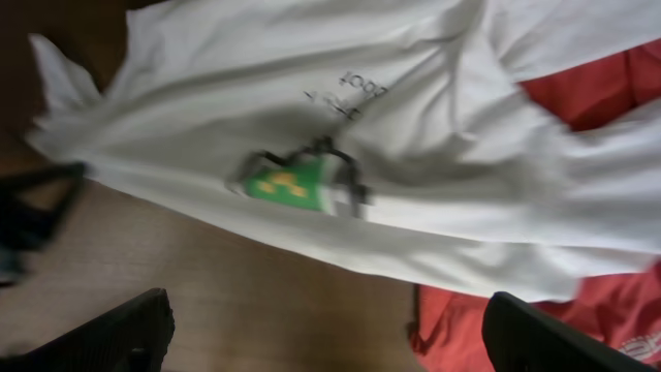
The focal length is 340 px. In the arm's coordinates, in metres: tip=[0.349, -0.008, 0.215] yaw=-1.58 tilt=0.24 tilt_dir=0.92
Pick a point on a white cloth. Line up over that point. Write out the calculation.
White cloth: at (514, 206)
Going straight down, the gripper lands at: (375, 157)
Gap right in the picture ~ 0.116 m
Gap up in the picture ~ -0.032 m
Picture right, in the arm's axes = (cos(yaw), sin(yaw)) = (cos(-1.58), sin(-1.58)) = (-0.009, -1.000)
Picture up, in the arm's axes = (-sin(yaw), cos(yaw)) = (1.000, -0.009)
Move = gap right * picture right + gap up * picture up = 0.116 * (-0.009, -1.000) + (-0.032) * (1.000, -0.009) = (-0.033, -0.116) m
New position = tip + move = (0.349, -0.008) + (-0.033, -0.116) = (0.316, -0.124) m
Length of the move = sqrt((-0.033)**2 + (-0.116)**2) = 0.121 m
Lined up before moving (within 0.02 m)? 0.121 >= 0.02, so no
